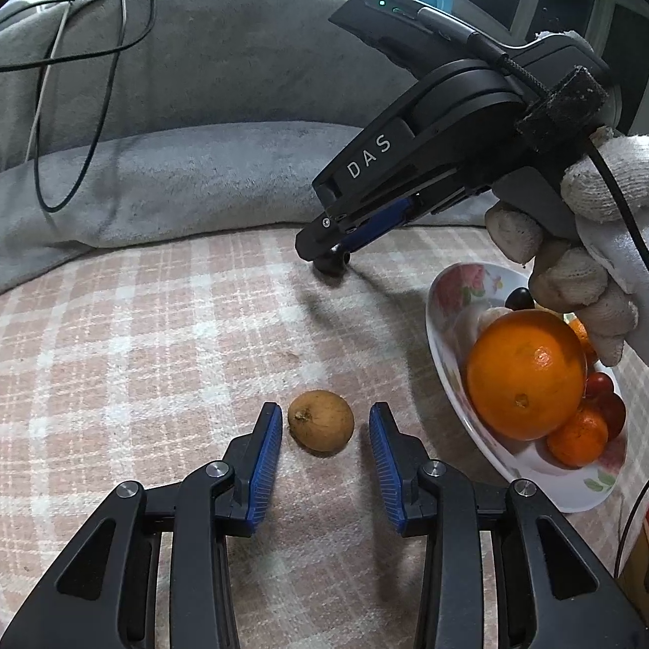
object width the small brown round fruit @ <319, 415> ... 1.0 in
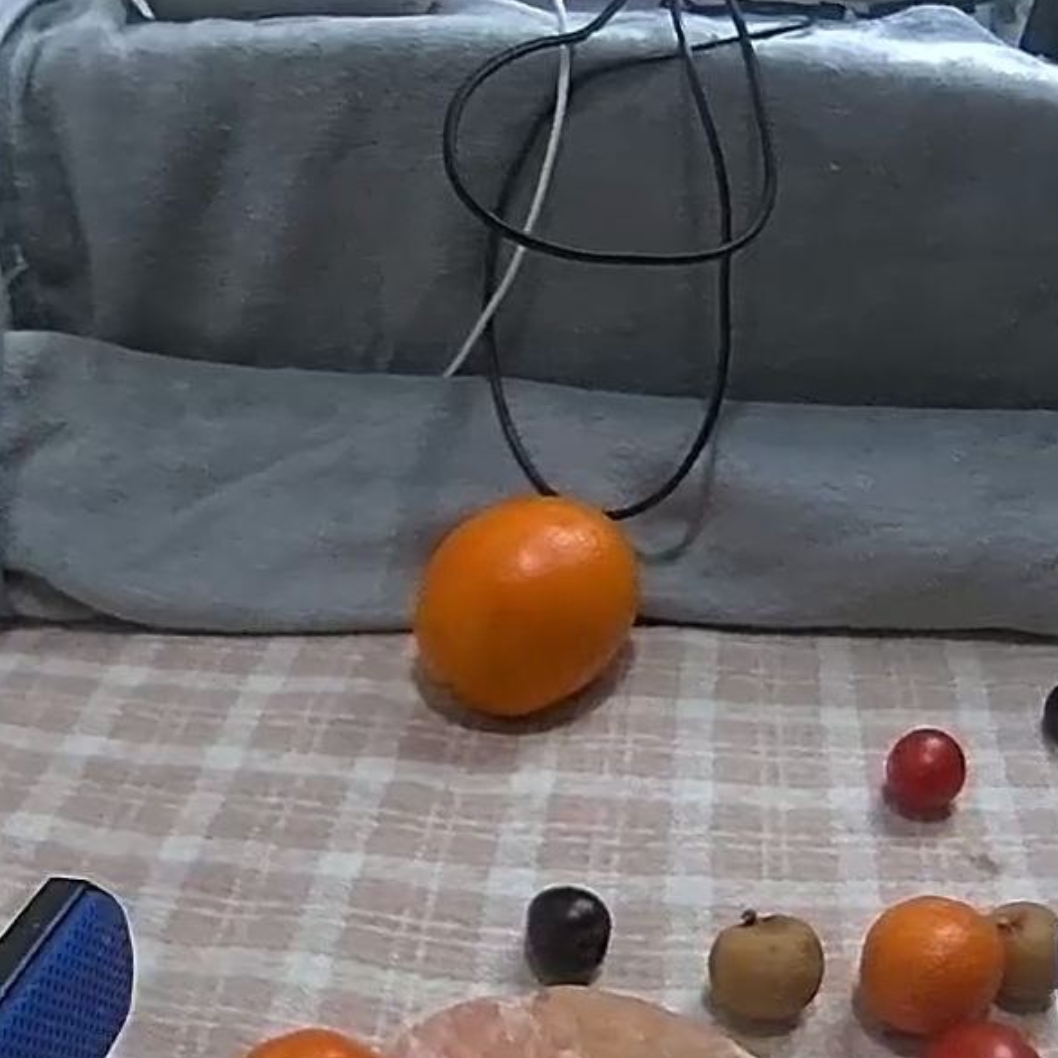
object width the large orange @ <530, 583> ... 2.6 in
